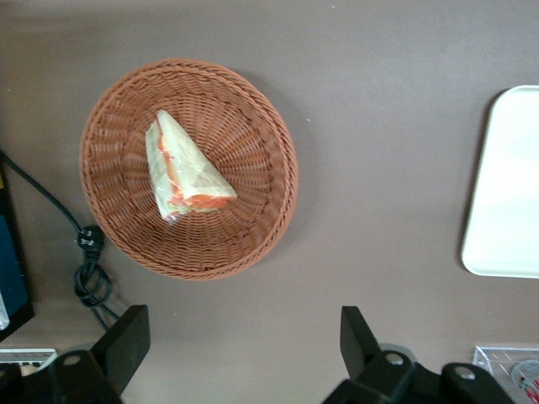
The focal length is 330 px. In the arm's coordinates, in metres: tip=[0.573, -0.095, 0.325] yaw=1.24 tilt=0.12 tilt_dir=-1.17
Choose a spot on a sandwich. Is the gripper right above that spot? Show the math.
Sandwich: at (186, 168)
Where the gripper would land: (280, 194)
Gap right in the picture ≈ -0.109 m
Gap up in the picture ≈ 0.040 m
Picture right, in the arm's axes = (cos(yaw), sin(yaw)) = (cos(1.24), sin(1.24)) = (0.325, 0.946)
Picture up, in the arm's axes = (-sin(yaw), cos(yaw)) = (-0.946, 0.325)
Move = gap right × picture right + gap up × picture up = -0.109 × (0.325, 0.946) + 0.040 × (-0.946, 0.325) = (-0.073, -0.090) m
Goal = tip + move = (0.573, -0.095) + (-0.073, -0.090) = (0.500, -0.185) m
Length of the move = √((-0.073)² + (-0.090)²) = 0.116 m
Lined up (within 0.02 m)? 0.116 ≥ 0.02, so no
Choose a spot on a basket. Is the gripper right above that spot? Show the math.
Basket: at (269, 135)
Where the gripper would land: (280, 194)
Gap right in the picture ≈ -0.015 m
Gap up in the picture ≈ 0.076 m
Picture right, in the arm's axes = (cos(yaw), sin(yaw)) = (cos(1.24), sin(1.24)) = (0.325, 0.946)
Picture up, in the arm's axes = (-sin(yaw), cos(yaw)) = (-0.946, 0.325)
Move = gap right × picture right + gap up × picture up = -0.015 × (0.325, 0.946) + 0.076 × (-0.946, 0.325) = (-0.077, 0.011) m
Goal = tip + move = (0.573, -0.095) + (-0.077, 0.011) = (0.496, -0.084) m
Length of the move = √((-0.077)² + 0.011²) = 0.078 m
Lined up (within 0.02 m)? 0.078 ≥ 0.02, so no
